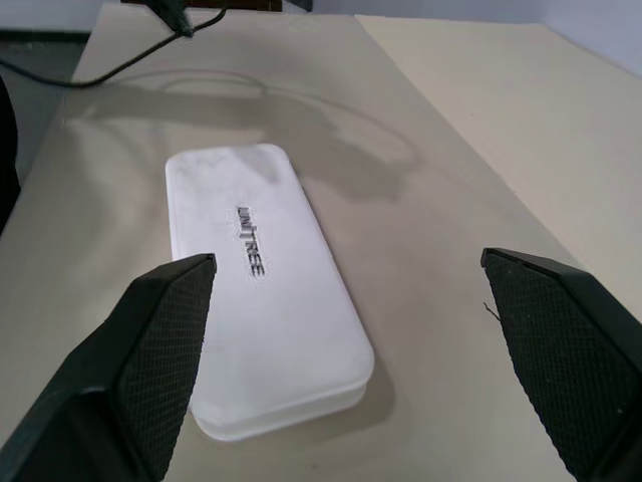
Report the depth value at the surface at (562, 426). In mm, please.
70 millimetres.
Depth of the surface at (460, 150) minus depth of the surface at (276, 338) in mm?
186 millimetres.
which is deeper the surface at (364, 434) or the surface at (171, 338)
The surface at (364, 434).
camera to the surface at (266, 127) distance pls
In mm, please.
373 millimetres.
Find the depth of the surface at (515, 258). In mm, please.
87 millimetres.
